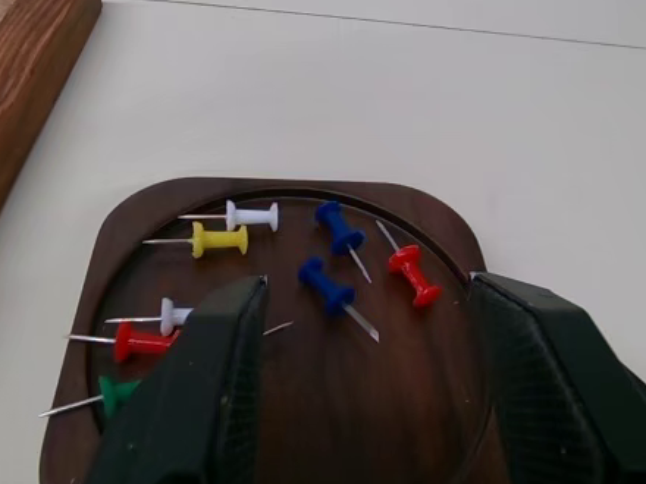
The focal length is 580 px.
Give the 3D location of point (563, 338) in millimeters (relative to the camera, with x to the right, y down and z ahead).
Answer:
(30, 12, 73)

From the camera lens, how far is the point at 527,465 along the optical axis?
79mm

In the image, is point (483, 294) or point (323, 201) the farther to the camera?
point (323, 201)

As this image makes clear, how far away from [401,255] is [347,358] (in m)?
0.031

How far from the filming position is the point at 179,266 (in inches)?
5.78

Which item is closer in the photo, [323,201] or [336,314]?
[336,314]

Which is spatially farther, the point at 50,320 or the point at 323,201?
the point at 323,201

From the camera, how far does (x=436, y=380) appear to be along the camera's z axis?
0.449 ft

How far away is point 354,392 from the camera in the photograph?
13.3 cm

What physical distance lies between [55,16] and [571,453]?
0.192 m

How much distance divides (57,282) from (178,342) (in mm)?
83

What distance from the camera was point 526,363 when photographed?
78 millimetres

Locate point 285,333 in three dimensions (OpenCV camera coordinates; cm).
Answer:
(-0.9, 2.2, 14.1)

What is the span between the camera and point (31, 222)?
15.4cm

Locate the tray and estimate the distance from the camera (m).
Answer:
(429, 478), 0.121 m

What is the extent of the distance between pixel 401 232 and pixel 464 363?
4.1 cm

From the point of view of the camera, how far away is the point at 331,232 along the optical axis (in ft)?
0.519

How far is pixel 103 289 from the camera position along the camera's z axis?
0.451 feet
